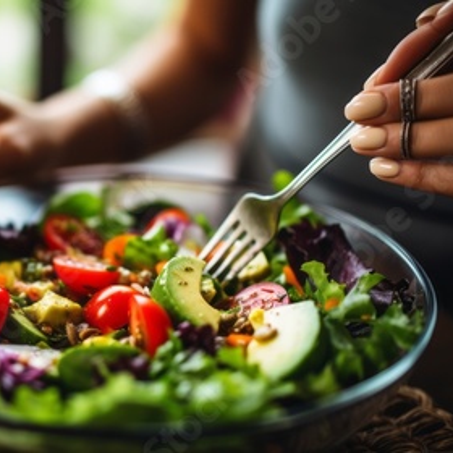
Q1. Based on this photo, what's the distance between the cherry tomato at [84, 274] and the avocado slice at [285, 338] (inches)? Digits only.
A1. 4.6

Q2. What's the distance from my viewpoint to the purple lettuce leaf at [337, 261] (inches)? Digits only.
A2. 23.7

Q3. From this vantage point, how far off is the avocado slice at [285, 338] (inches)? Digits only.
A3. 20.4

